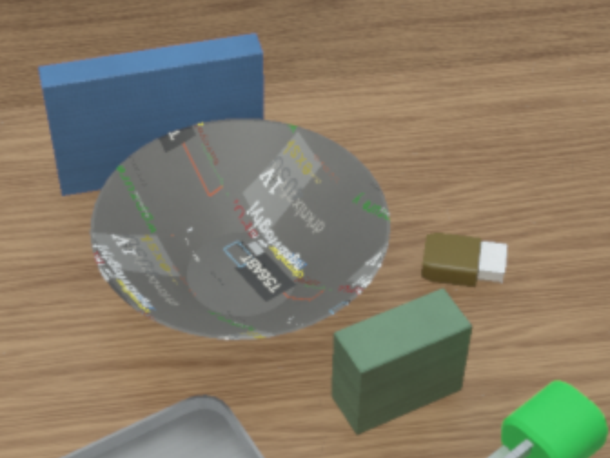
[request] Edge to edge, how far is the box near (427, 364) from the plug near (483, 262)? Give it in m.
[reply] 0.05 m.
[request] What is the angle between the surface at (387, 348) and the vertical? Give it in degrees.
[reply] 89°.
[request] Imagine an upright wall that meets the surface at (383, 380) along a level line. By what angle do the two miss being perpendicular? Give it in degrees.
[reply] 90°.
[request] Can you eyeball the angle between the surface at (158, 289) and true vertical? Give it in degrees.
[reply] 48°.
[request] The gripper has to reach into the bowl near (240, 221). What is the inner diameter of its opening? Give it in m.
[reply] 0.16 m.
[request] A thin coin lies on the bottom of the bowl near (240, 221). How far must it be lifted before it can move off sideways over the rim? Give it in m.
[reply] 0.04 m.
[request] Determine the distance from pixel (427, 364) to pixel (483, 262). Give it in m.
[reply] 0.10 m.
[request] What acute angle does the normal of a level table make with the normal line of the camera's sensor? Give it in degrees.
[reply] 43°.
